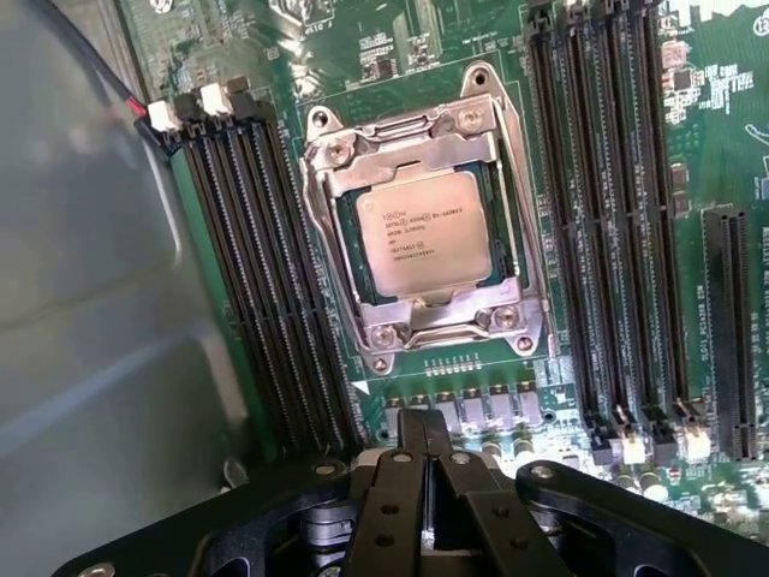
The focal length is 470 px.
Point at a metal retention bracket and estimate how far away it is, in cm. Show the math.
Pixel: (510, 216)
Opposite edges: (322, 239), (533, 203)
Span in pixels = √((533 - 322)² + (239 - 203)²) = 214 px
Real span ≈ 7.7 cm
Depth = focal length × real span / span in pixels = 470 × 7.7 / 214 = 16.9 cm
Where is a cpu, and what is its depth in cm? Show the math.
Pixel: (425, 232)
Opposite edges: (364, 249), (486, 220)
Span in pixels = √((486 - 364)² + (249 - 220)²) = 125 px
Real span ≈ 4.4 cm
Depth = focal length × real span / span in pixels = 470 × 4.4 / 125 = 16.5 cm
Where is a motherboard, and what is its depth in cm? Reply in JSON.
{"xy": [385, 47], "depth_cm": 15.9}
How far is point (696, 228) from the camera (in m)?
0.158
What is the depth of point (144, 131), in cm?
16.9
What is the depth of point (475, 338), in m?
0.176
